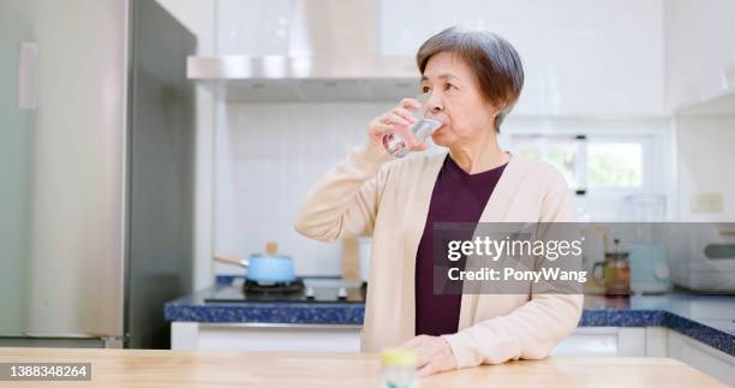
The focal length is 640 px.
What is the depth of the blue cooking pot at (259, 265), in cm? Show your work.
Opposite edges: (213, 256), (296, 278)
Actual span: about 29.9 cm
Apparent span = sqrt((296 - 213)^2 + (278 - 256)^2) = 86 px
Depth = focal length * actual span / apparent span = 640 * 29.9 / 86 = 222.5 cm
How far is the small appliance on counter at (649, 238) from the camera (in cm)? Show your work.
Opposite edges: (643, 193), (649, 294)
Actual span: about 35.7 cm
Apparent span = sqrt((649 - 643)^2 + (294 - 193)^2) = 101 px
Depth = focal length * actual span / apparent span = 640 * 35.7 / 101 = 226.2 cm
